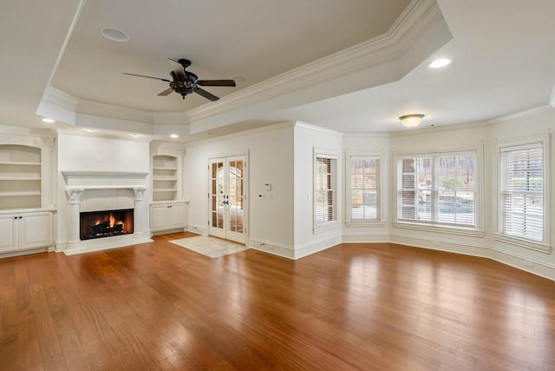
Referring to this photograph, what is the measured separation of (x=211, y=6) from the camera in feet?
8.19

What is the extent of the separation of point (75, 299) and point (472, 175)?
6989mm

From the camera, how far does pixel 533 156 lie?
14.7 feet

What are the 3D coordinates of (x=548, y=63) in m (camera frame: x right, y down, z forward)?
(2.70, -1.21, 2.69)

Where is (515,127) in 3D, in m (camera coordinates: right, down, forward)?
(4.14, -1.01, 4.70)

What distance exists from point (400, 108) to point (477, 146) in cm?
234

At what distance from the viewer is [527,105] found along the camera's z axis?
13.7 feet

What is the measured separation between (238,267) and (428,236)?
13.8 ft

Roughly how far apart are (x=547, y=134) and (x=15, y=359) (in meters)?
7.02

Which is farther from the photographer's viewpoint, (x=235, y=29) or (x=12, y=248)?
(x=12, y=248)

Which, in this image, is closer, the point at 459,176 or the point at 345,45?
the point at 345,45

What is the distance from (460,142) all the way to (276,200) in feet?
12.9

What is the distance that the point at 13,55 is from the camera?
8.30 feet

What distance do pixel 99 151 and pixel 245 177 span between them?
3.44 m

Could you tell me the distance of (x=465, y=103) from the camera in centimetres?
404

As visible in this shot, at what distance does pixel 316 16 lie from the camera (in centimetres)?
267

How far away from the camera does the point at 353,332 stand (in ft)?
8.71

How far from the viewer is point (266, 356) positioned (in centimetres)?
230

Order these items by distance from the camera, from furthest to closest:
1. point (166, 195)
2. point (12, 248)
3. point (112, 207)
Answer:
point (166, 195) → point (112, 207) → point (12, 248)

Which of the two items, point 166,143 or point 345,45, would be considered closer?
point 345,45

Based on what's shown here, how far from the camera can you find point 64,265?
4.79 m

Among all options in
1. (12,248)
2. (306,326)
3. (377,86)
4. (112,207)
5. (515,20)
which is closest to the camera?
(515,20)

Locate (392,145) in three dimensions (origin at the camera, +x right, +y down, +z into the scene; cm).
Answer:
(271, -94, 638)
